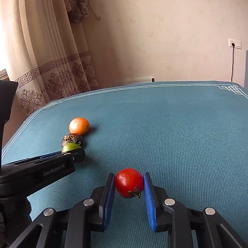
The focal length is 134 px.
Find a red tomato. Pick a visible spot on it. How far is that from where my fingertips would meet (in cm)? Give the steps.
Where the fingertips would meet: at (130, 179), depth ~ 12.9 cm
Red tomato: at (128, 182), depth ~ 10.8 cm
Forward = object depth - fingertip depth = 10.8 - 12.9 = -2.1 cm
Right of the fingertips ~ -0.1 cm
Down from the fingertips ~ -0.4 cm
Distance = sqrt(forward**2 + right**2 + down**2) = sqrt((-2.1)**2 + (-0.1)**2 + (-0.4)**2) = 2.1 cm
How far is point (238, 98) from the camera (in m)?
0.262
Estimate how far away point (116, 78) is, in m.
1.286
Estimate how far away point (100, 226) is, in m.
0.062
